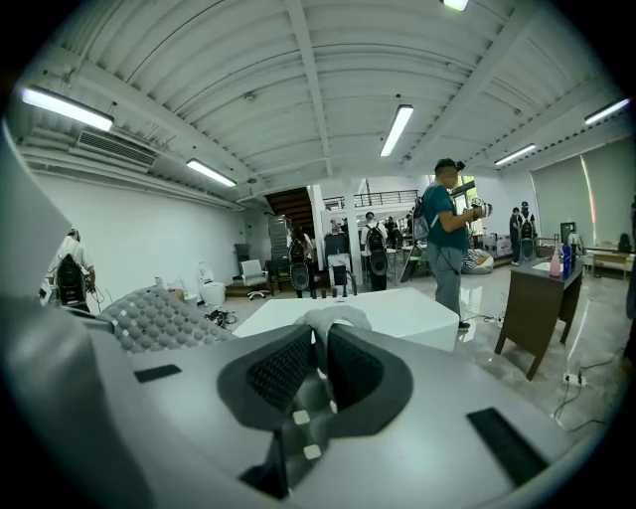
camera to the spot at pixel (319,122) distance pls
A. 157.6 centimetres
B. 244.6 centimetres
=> A
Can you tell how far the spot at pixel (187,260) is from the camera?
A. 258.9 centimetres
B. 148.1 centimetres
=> A
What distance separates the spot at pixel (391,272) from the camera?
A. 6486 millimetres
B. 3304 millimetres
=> B
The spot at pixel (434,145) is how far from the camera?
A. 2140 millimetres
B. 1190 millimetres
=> A
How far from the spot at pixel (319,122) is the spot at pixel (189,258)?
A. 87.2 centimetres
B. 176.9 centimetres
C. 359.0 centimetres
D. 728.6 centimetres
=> C
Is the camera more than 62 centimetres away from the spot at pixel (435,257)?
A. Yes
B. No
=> A
